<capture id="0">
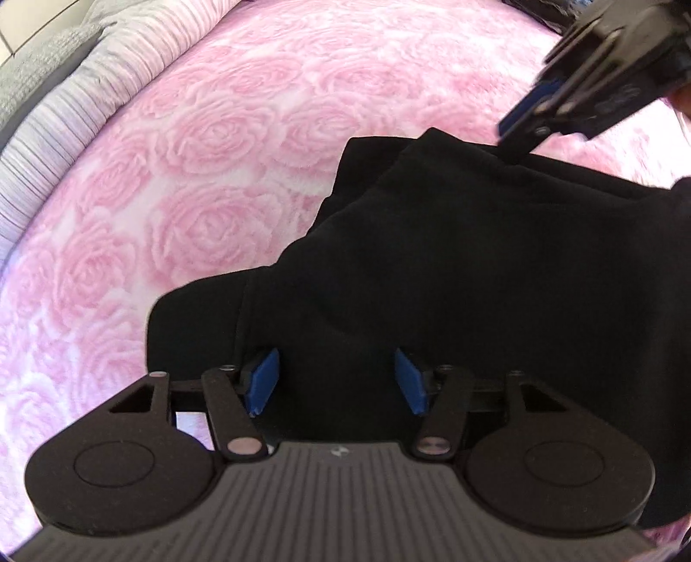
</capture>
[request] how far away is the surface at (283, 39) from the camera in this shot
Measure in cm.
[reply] From where the picture was taken, the surface at (283, 39) is about 38.1cm away.
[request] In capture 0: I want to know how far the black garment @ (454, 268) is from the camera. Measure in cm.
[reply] The black garment @ (454, 268) lies at roughly 17.2cm from the camera.
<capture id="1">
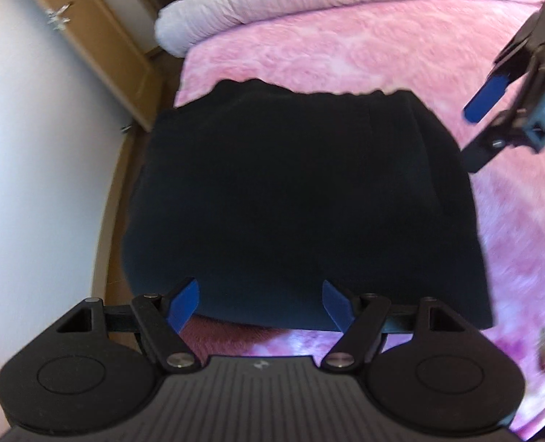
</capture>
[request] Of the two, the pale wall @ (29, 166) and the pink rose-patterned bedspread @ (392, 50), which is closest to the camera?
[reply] Between the pale wall @ (29, 166) and the pink rose-patterned bedspread @ (392, 50), the lens is nearest to the pink rose-patterned bedspread.
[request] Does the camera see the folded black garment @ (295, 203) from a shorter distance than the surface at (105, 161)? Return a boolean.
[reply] true
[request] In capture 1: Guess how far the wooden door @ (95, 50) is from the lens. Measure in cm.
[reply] The wooden door @ (95, 50) appears at a camera distance of 105.0cm.
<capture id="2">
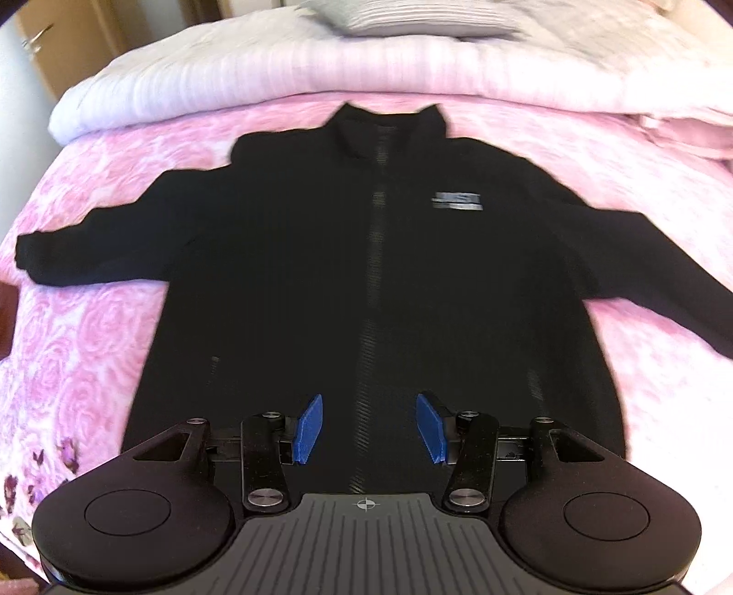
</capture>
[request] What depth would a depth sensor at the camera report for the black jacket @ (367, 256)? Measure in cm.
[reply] Relative to the camera, the black jacket @ (367, 256) sits at a depth of 35.6cm.
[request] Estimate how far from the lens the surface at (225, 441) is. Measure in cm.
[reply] The camera depth at the surface at (225, 441) is 8.0cm.
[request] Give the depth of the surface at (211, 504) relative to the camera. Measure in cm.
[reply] From the viewpoint of this photo, the surface at (211, 504) is 5.3cm away.
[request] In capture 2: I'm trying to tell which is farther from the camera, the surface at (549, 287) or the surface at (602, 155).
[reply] Of the surface at (549, 287) and the surface at (602, 155), the more distant from the viewpoint is the surface at (602, 155).
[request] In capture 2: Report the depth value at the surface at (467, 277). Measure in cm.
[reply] The estimated depth of the surface at (467, 277) from the camera is 34.2cm.
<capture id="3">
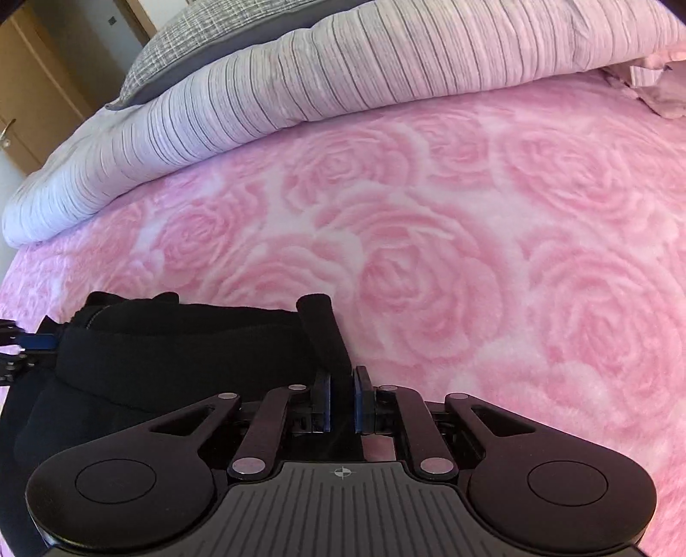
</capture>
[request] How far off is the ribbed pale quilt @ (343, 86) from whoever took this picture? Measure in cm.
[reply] The estimated depth of the ribbed pale quilt @ (343, 86) from the camera is 23.9cm.
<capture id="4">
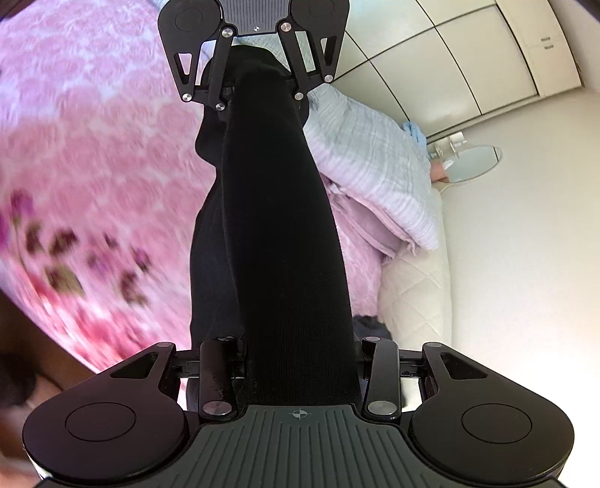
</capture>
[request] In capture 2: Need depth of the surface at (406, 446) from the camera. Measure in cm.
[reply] The photo places the surface at (406, 446) at a depth of 27.2cm.
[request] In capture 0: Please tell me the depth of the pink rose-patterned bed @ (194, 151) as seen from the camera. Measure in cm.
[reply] From where the picture was taken, the pink rose-patterned bed @ (194, 151) is about 29.7cm away.
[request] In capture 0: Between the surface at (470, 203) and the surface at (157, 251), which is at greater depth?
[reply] Between the surface at (470, 203) and the surface at (157, 251), the object deeper in the scene is the surface at (157, 251).
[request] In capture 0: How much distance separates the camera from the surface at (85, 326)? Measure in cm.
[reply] Seen from the camera, the surface at (85, 326) lies at a depth of 22.9cm.
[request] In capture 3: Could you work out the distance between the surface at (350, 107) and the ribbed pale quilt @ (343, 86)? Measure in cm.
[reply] A straight line from the surface at (350, 107) to the ribbed pale quilt @ (343, 86) would be 2.6cm long.
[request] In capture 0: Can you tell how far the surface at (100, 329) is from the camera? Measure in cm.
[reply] The photo places the surface at (100, 329) at a depth of 22.6cm.
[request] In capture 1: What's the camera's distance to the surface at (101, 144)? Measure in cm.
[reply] From where the picture was taken, the surface at (101, 144) is about 123.2cm away.
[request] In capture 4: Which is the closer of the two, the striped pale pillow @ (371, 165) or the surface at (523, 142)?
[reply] The nearer to the camera, of the striped pale pillow @ (371, 165) and the surface at (523, 142), is the striped pale pillow @ (371, 165).
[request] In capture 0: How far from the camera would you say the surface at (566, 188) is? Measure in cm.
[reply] The camera depth at the surface at (566, 188) is 17.2cm.
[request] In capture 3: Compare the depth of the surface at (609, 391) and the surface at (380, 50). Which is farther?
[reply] Between the surface at (380, 50) and the surface at (609, 391), the one that lies farther from the camera is the surface at (380, 50).
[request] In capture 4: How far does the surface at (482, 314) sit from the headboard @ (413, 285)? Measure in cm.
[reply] distance from the headboard @ (413, 285) to the surface at (482, 314) is roughly 36.7cm
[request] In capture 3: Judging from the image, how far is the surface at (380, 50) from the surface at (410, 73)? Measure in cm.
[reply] A string stretched from the surface at (380, 50) to the surface at (410, 73) would measure 3.4cm.
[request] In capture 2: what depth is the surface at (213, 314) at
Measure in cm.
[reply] The depth of the surface at (213, 314) is 32.9cm.
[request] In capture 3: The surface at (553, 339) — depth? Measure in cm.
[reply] In camera coordinates, the surface at (553, 339) has a depth of 13.2cm.
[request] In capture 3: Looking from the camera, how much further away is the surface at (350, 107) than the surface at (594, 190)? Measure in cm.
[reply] Seen from the camera, the surface at (350, 107) lies further off than the surface at (594, 190) by about 10.0cm.
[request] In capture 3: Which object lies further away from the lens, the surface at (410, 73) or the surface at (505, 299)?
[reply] Of the surface at (410, 73) and the surface at (505, 299), the more remote from the camera is the surface at (410, 73).
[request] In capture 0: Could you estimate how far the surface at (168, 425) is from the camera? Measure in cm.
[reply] In camera coordinates, the surface at (168, 425) has a depth of 6.3cm.
